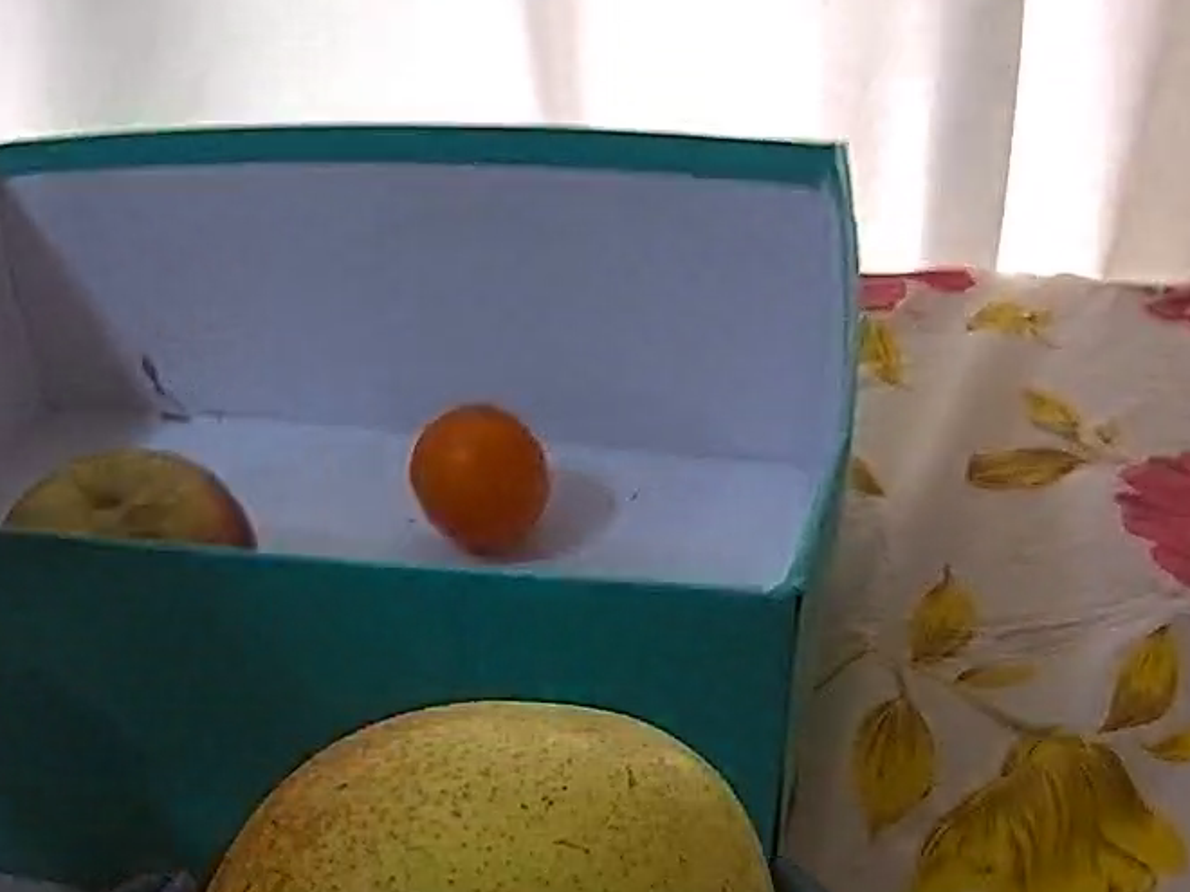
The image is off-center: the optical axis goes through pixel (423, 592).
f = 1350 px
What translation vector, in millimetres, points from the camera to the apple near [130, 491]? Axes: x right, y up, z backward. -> (-83, 20, -331)
